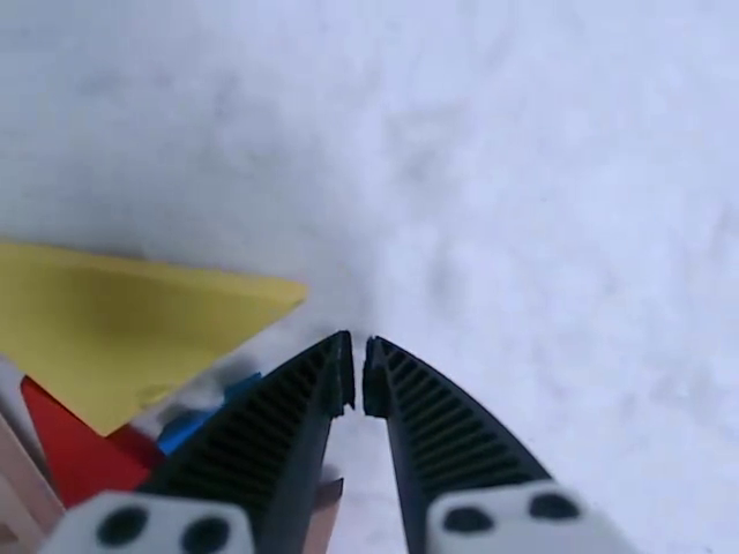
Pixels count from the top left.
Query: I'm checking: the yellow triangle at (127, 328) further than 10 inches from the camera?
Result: No.
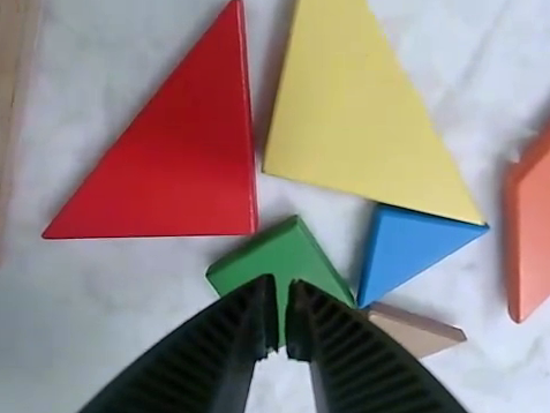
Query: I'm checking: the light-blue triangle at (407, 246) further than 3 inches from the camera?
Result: Yes.
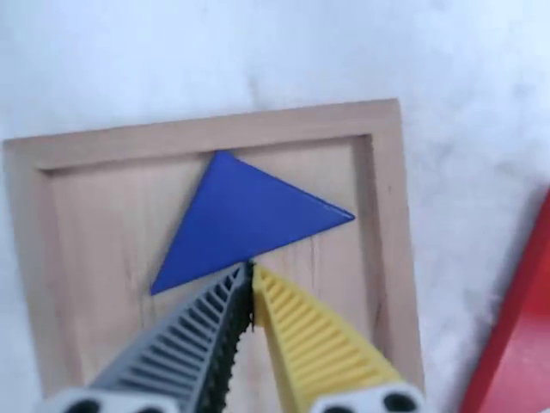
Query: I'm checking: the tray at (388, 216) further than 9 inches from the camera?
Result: No.
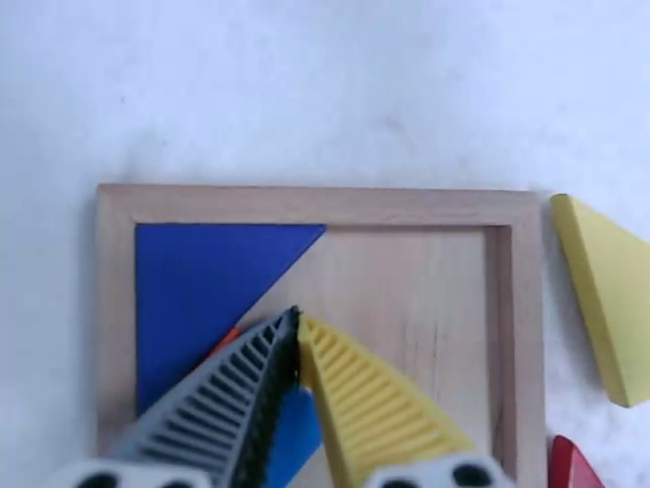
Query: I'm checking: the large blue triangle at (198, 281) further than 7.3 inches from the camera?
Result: No.
